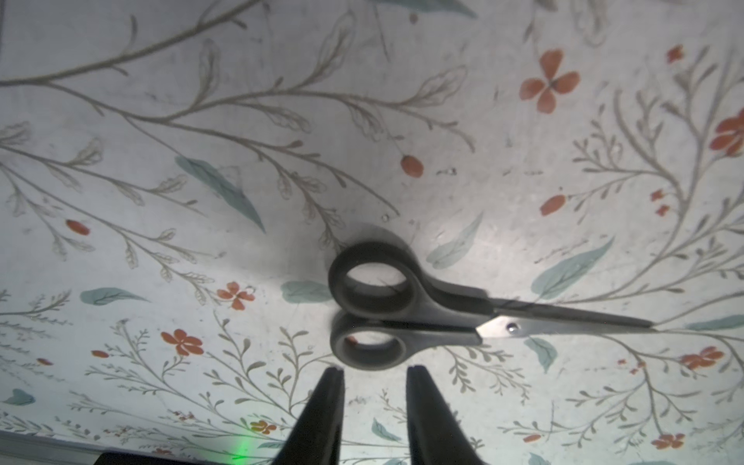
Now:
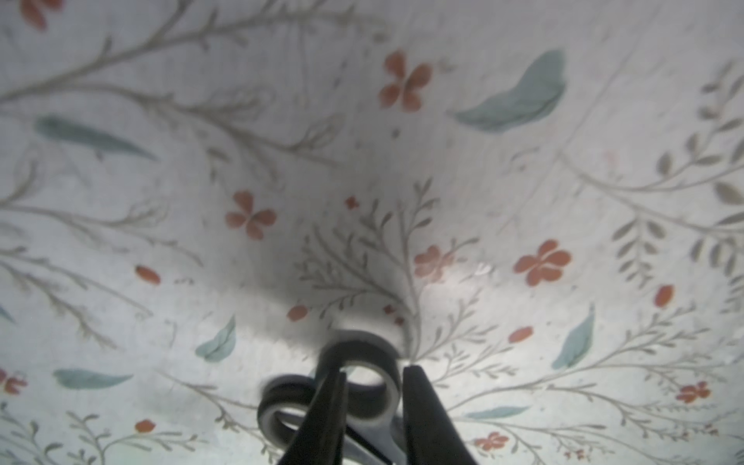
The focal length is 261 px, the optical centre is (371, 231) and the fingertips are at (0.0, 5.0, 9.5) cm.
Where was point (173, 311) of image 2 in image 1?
[422, 210]
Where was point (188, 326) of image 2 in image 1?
[430, 226]
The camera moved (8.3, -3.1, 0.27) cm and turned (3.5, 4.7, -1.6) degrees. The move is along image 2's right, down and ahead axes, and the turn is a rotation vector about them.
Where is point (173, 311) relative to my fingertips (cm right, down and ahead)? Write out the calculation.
Same point in image 1: (422, 210)
Lens distortion: small
With the camera's turn undone = (422, 210) rotated by (-3.5, -4.7, 1.6) degrees = (400, 227)
Disparity in x = 400 − 173 = 227 px
Pixels from centre = 400 − 371 = 29 px
Depth = (focal length × move right − pixels from centre × move ahead) / disparity = (261 × 8.3 − 29 × 0.27) / 227 = (2166.3 − 7.83) / 227 = 2158.47 / 227 = 9.5 cm
Right of the camera ≈ -7.3 cm
Down from the camera ≈ 2.7 cm
Offset = (right, down, depth) − fingertips = (-7.3, 2.7, 9.5) − (0.0, 5.0, 9.5) = (-7.3, -2.3, 0.0) cm
If I closed now, would that point be between the fingertips? no
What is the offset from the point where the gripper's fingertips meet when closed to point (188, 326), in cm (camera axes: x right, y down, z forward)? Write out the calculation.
Same point in image 1: (430, 226)
Lens distortion: small
With the camera's turn undone = (430, 226) rotated by (-3.5, -4.7, 1.6) degrees = (408, 243)
Disparity in x = 408 − 188 = 220 px
Pixels from centre = 408 − 371 = 37 px
Depth = (focal length × move right − pixels from centre × move ahead) / disparity = (261 × 8.3 − 37 × 0.27) / 220 = (2166.3 − 9.99) / 220 = 2156.31 / 220 = 9.8 cm
Right of the camera ≈ -6.9 cm
Down from the camera ≈ 3.4 cm
Offset = (right, down, depth) − fingertips = (-6.9, 3.4, 9.8) − (0.0, 5.0, 9.5) = (-6.9, -1.6, 0.3) cm
If I closed now, would that point be between the fingertips? no
